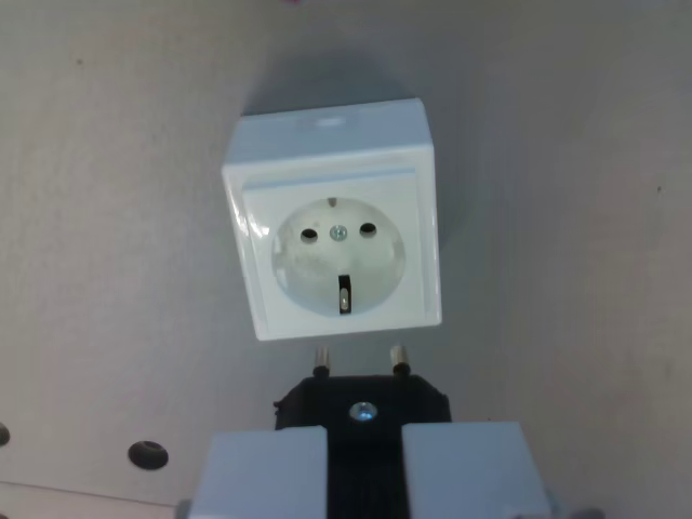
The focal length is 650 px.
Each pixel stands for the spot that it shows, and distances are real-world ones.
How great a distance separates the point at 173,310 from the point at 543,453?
0.571 feet

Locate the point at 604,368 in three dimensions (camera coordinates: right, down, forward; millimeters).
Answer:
(106, 43, 273)

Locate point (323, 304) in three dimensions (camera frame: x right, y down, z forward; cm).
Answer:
(-0.8, 1.2, 20.1)

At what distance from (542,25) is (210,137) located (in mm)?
112

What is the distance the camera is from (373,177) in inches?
6.91

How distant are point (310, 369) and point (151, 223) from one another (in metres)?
0.087

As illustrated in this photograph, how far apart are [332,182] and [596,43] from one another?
10.1 centimetres

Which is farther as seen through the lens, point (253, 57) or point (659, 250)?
point (659, 250)

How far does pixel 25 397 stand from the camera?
27.7cm

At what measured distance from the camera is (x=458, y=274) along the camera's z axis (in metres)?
0.250

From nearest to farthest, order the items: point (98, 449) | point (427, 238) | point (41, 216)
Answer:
1. point (427, 238)
2. point (41, 216)
3. point (98, 449)

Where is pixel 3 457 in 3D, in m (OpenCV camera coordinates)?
(-0.154, 0.086, 0.295)

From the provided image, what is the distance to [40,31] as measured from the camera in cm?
20.4

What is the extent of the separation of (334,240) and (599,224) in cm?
10.3

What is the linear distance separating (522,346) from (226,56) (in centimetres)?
15.9

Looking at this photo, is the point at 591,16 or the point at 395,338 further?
the point at 395,338

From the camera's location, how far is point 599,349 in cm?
26.9

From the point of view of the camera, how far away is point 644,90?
0.711 ft

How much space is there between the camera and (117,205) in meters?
0.233

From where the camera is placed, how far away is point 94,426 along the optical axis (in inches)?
11.21

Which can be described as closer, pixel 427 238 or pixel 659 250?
pixel 427 238

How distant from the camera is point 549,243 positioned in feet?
0.801

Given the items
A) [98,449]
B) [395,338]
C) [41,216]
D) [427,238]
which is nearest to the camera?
[427,238]
